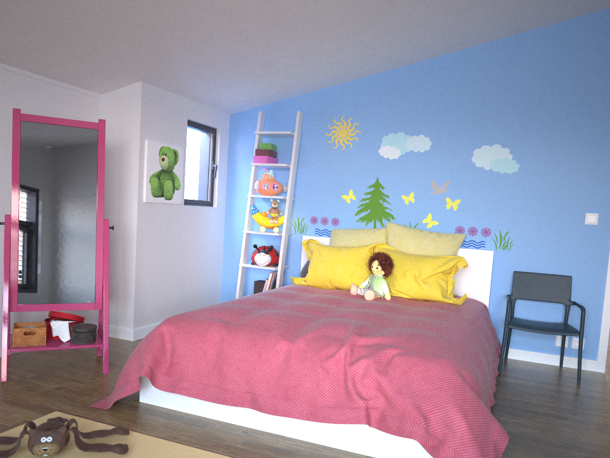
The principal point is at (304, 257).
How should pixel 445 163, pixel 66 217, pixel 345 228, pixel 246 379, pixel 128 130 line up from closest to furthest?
pixel 246 379, pixel 66 217, pixel 128 130, pixel 445 163, pixel 345 228

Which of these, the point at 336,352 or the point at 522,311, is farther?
the point at 522,311

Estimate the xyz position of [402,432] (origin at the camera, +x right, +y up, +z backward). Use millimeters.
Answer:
(369, -659, -2001)

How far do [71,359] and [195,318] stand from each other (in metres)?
1.14

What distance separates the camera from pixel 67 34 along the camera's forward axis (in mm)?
2860

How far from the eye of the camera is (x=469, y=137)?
4034mm

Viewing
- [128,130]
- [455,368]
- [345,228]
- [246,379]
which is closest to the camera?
[455,368]

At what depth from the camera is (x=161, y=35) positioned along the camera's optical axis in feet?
9.96

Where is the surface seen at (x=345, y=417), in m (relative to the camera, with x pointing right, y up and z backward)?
(0.16, -0.65, -2.13)

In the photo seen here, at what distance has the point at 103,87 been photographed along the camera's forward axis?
145 inches

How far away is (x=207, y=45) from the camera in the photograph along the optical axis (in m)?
3.26

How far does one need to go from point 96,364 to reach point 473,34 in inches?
133

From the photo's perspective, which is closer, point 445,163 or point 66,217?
point 66,217

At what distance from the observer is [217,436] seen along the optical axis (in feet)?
7.64

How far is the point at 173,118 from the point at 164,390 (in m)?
2.33

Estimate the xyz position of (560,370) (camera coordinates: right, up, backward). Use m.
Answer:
(1.83, -0.80, -3.77)

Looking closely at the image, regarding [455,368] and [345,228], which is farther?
[345,228]

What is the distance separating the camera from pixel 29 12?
8.47 ft

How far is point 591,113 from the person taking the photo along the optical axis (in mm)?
3718

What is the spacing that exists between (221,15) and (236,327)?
1.71 metres

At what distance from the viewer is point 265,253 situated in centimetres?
435

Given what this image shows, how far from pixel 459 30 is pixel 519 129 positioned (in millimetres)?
848

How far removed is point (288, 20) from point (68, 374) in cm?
241
